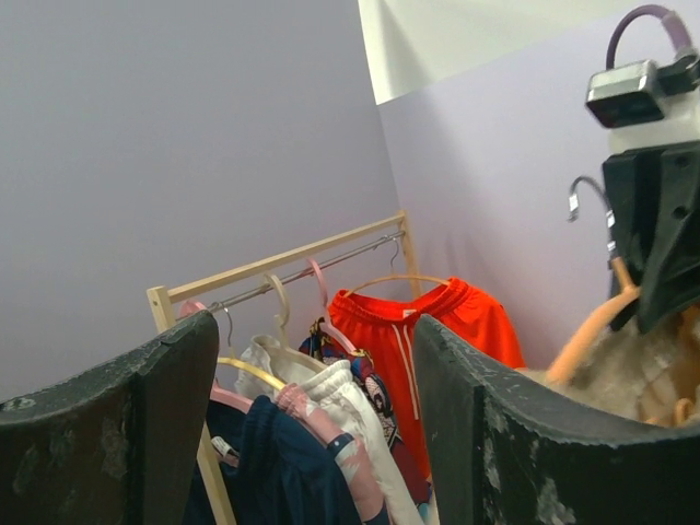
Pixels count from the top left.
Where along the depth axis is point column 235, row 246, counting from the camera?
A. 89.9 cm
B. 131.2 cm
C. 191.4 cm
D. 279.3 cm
A
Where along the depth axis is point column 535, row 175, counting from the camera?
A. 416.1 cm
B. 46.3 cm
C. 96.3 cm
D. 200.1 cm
C
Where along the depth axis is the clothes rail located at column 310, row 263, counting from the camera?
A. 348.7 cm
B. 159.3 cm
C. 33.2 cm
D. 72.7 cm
D
